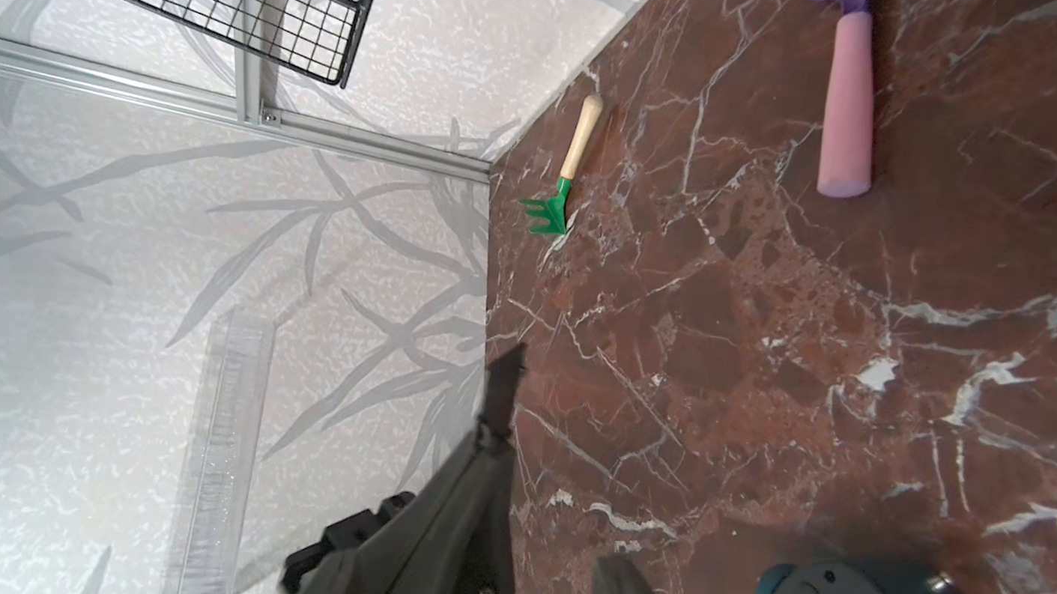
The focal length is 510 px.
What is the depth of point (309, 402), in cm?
74.8
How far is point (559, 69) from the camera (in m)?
0.676
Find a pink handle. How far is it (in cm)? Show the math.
Location: (845, 162)
Opposite edges: (843, 197), (858, 11)
Apparent span = √((858 − 843)² + (197 − 11)²) = 187 px
Real span ≈ 10.5 cm
Depth = focal length × real span / apparent span = 510 × 10.5 / 187 = 28.6 cm
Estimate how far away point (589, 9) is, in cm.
58.2
